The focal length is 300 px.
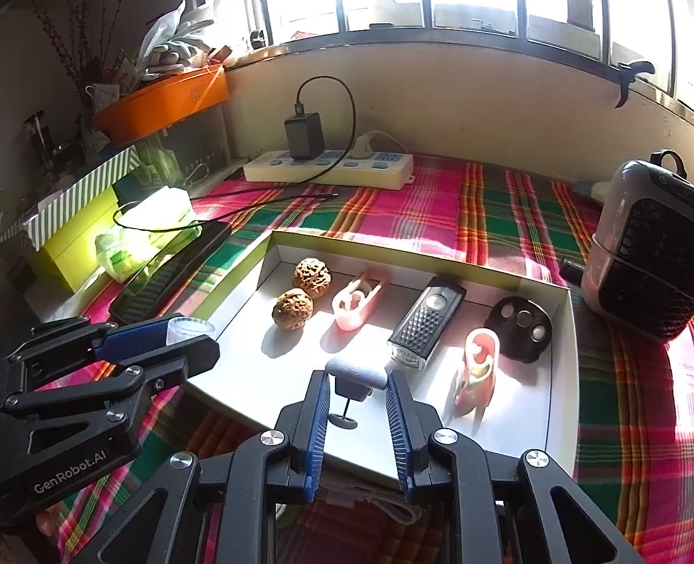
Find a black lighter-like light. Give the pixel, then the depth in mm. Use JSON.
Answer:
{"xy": [426, 323], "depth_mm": 179}

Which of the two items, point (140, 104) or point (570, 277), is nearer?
point (570, 277)

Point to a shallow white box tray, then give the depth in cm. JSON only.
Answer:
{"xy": [562, 367], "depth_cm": 14.8}

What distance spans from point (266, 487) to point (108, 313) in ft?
1.055

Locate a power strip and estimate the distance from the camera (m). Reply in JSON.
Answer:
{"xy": [361, 171], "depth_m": 0.371}

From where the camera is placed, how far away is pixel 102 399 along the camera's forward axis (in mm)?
79

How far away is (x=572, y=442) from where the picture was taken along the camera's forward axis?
0.101 meters

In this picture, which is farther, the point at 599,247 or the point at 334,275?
the point at 334,275

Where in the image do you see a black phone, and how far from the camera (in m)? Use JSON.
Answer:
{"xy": [169, 280], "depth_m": 0.270}

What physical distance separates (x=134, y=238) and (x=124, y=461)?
1.014 feet

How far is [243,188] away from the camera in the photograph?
43.9 cm

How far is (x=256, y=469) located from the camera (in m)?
0.064

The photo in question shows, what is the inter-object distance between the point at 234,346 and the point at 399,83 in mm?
436

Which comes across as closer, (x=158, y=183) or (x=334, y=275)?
(x=334, y=275)

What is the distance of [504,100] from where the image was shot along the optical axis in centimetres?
34.9

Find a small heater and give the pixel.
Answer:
(653, 273)

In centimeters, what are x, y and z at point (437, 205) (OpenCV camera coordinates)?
(10.4, -8.9, 33.4)

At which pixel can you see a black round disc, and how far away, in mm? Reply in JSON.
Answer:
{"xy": [525, 328], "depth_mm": 171}

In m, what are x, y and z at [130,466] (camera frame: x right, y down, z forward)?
(-0.153, 0.125, 0.141)

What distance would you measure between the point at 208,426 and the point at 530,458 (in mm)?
181

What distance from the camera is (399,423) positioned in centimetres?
8.4

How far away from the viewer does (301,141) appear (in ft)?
1.315

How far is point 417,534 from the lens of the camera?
0.110m
